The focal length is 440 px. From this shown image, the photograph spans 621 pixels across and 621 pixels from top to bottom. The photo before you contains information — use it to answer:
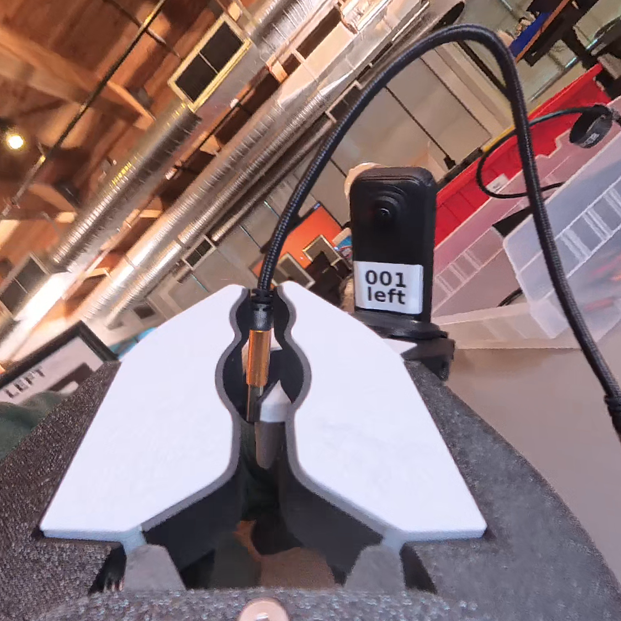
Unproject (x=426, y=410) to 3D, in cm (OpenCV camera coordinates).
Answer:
(2.1, 1.9, 8.6)

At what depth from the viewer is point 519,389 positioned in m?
0.360

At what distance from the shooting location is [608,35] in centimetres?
462.0

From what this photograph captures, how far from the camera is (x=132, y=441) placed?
0.241 feet

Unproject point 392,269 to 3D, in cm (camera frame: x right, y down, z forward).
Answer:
(4.3, -2.2, 25.7)

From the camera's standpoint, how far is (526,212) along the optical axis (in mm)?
491

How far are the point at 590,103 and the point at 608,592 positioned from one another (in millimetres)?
931

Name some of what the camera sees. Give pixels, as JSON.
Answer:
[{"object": "red bin", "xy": [474, 194]}, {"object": "black braided usb cable", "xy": [384, 74]}]

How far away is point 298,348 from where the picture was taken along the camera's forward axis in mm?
99

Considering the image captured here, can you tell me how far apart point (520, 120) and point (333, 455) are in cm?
14.2

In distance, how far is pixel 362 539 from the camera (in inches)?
2.61

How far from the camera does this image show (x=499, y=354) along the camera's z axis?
438 mm

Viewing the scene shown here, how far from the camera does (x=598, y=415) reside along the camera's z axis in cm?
27.5

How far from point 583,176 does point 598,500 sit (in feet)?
0.724
